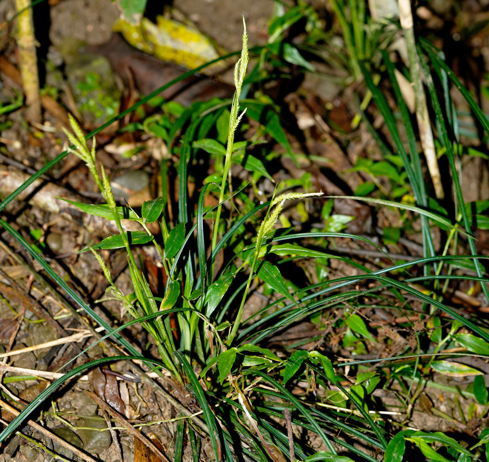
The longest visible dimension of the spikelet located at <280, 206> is 4.3 cm.
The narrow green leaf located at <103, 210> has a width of 0.9 cm.
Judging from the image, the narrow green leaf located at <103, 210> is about 5.7 cm long.
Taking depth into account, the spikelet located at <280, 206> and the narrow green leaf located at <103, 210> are 12.0 cm apart.
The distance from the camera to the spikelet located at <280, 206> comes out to 33.2 cm.
